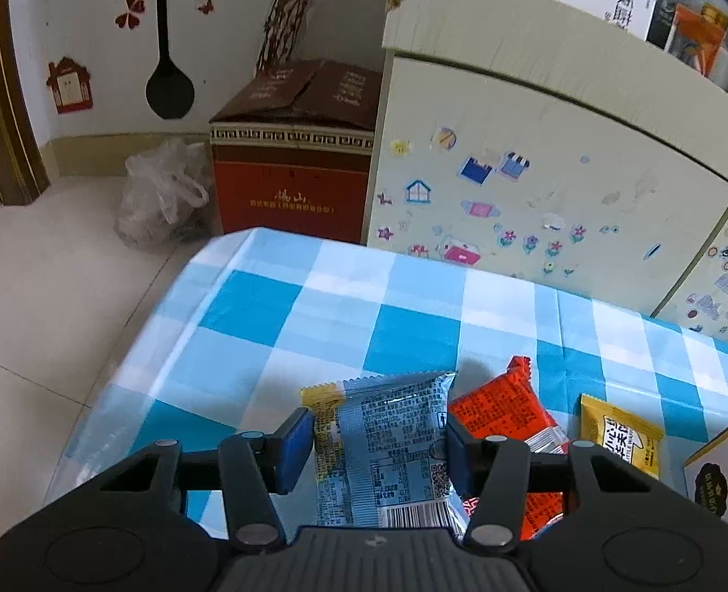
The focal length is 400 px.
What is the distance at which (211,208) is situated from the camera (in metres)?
0.68

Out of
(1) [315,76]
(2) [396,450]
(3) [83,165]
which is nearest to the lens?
(2) [396,450]

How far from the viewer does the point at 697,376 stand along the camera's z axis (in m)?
0.24

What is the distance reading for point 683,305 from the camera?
0.877ft

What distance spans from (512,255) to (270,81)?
42.9 cm

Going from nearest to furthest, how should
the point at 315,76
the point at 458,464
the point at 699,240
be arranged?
the point at 458,464 < the point at 699,240 < the point at 315,76

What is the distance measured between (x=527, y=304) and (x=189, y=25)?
0.77 meters

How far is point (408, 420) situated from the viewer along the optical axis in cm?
13.3

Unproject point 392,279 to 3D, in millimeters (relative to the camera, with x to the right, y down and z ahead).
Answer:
(19, -12, 276)

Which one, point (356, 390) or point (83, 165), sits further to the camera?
point (83, 165)

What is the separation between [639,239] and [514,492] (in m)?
0.26

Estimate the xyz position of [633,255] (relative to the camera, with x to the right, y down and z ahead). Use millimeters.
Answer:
(204, -35, 251)

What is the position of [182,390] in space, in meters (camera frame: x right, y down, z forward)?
(-0.103, 0.052, 0.204)

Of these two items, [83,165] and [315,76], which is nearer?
[315,76]

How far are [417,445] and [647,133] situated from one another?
0.754 feet

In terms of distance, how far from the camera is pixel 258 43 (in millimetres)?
599

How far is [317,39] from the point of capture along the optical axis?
0.58 m

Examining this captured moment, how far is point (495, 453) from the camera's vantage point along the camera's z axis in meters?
0.09

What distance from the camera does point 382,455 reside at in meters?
0.13

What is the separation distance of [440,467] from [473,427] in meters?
0.06

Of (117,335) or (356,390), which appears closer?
(356,390)

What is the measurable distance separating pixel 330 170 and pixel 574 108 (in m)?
0.31

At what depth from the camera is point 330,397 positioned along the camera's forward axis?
146 mm
